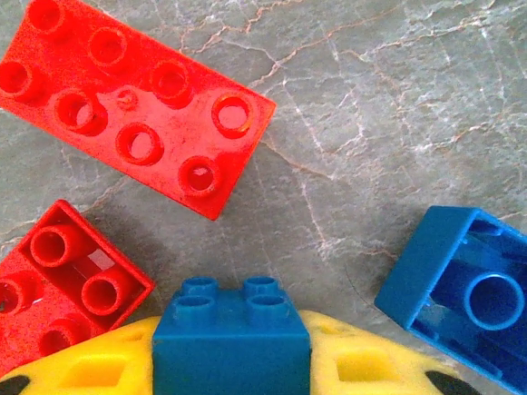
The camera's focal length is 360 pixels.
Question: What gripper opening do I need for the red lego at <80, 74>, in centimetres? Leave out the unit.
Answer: 3.1

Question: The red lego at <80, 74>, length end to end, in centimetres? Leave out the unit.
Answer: 6.2

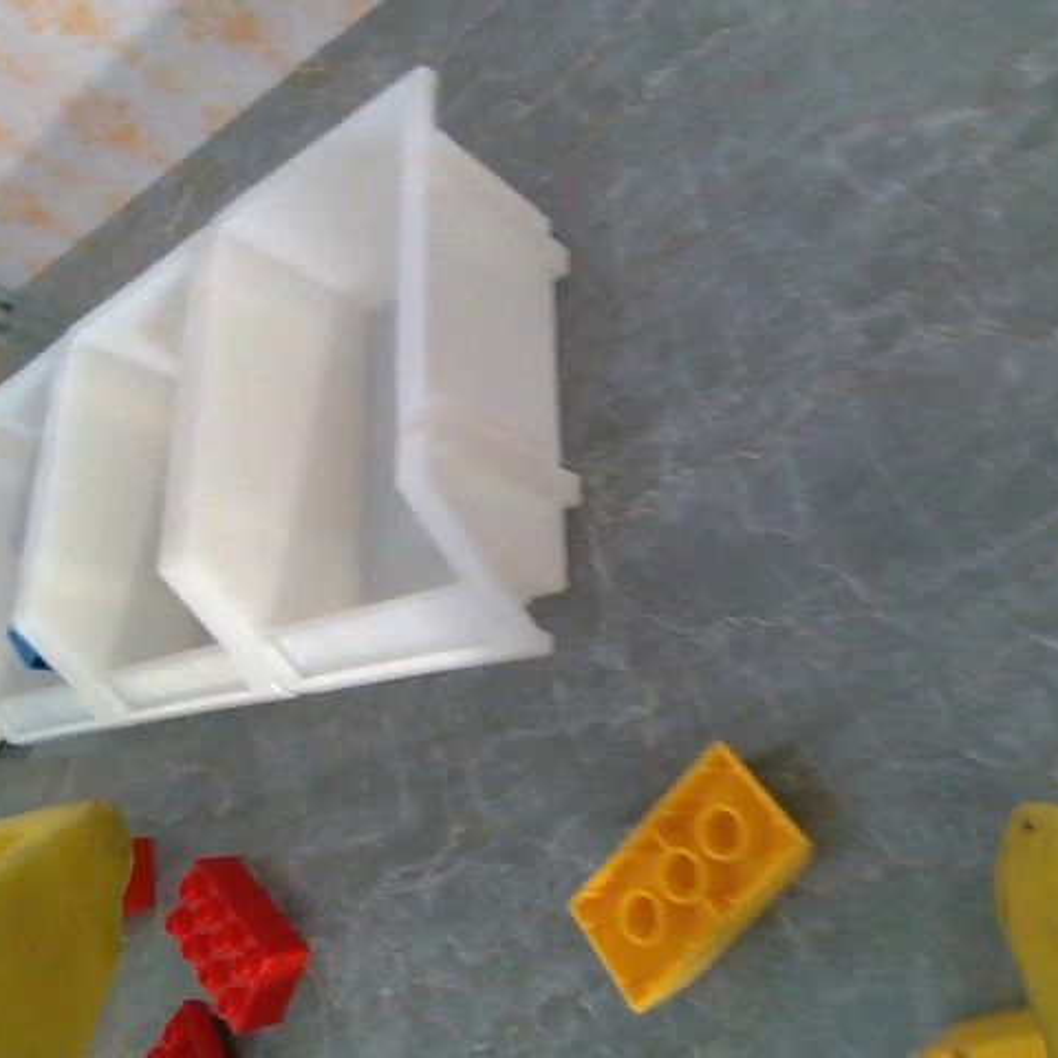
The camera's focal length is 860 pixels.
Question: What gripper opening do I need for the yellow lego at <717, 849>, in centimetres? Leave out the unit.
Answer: 3.5

